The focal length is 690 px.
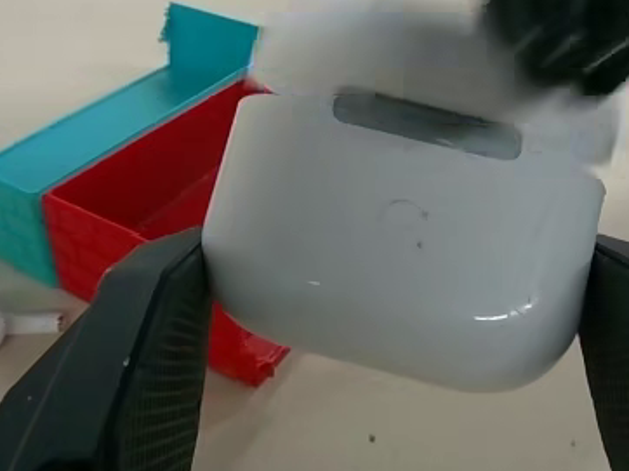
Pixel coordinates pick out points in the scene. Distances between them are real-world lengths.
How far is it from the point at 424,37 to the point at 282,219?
0.096 ft

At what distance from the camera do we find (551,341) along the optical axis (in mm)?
84

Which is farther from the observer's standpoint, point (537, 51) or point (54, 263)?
point (54, 263)

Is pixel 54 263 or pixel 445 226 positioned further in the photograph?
pixel 54 263

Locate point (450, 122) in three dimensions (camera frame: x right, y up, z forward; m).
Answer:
(0.018, 0.015, 0.089)

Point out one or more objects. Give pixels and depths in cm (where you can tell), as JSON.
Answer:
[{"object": "glossy white case", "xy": [405, 233], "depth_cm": 8.7}, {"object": "ribbed red-and-blue tray", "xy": [87, 165]}]

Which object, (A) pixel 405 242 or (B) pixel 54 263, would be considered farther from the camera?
(B) pixel 54 263

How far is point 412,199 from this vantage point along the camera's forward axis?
0.287 feet

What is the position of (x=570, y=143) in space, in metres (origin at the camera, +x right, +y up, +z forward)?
(0.033, 0.012, 0.086)

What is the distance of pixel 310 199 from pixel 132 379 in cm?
3.4

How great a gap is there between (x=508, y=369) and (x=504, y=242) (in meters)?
0.016

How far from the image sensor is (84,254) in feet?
0.706

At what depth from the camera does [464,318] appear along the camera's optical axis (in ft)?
0.272

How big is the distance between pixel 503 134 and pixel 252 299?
0.128ft

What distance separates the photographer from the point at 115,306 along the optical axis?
0.074 metres

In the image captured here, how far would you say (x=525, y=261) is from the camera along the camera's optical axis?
0.084 m

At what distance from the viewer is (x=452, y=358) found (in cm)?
8.4

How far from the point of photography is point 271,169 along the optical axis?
9.1 centimetres
